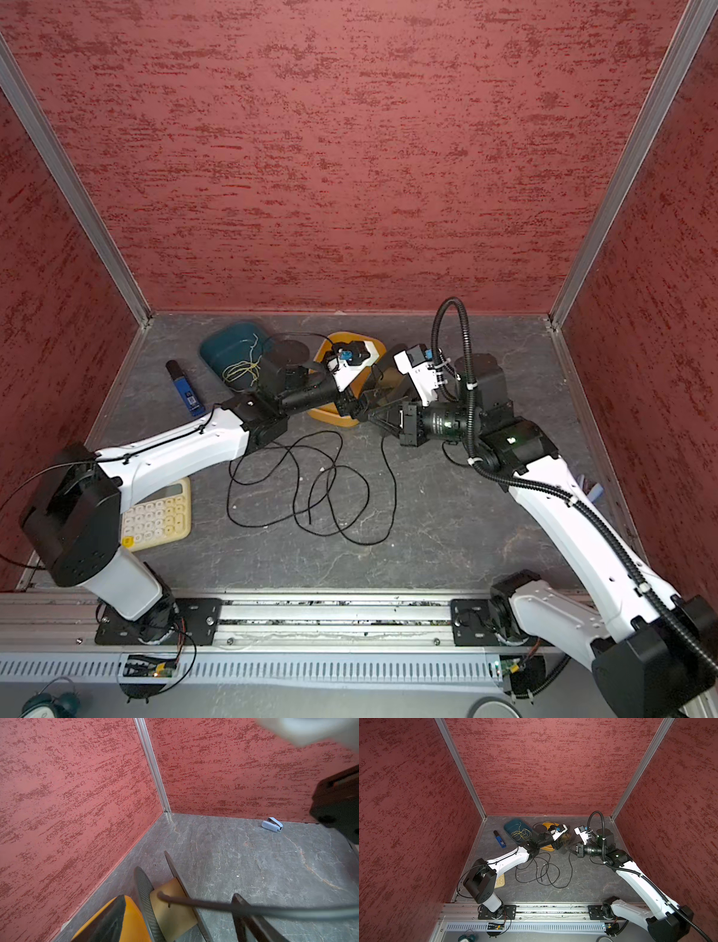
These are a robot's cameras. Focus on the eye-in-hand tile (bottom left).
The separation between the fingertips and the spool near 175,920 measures 0.155 metres.
